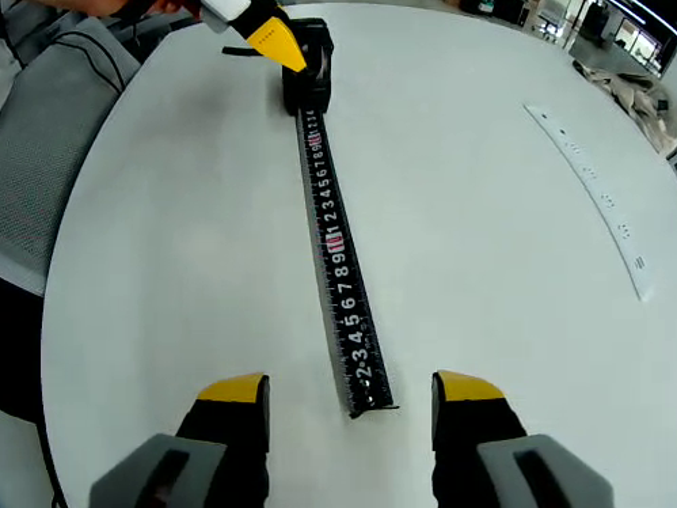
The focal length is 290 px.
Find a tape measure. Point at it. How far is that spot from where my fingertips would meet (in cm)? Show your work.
Where the fingertips would meet: at (360, 372), depth ≈ 12.5 cm
Tape measure: at (357, 359), depth ≈ 14.3 cm
Forward = object depth - fingertip depth = 14.3 - 12.5 = 1.8 cm
Right of the fingertips ≈ -0.1 cm
Down from the fingertips ≈ 0.1 cm
Distance = sqrt(forward^2 + right^2 + down^2) = sqrt(1.8^2 + (-0.1)^2 + 0.1^2) = 1.8 cm
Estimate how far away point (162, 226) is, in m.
0.19
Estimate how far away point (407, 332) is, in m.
0.17
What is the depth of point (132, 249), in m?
0.17
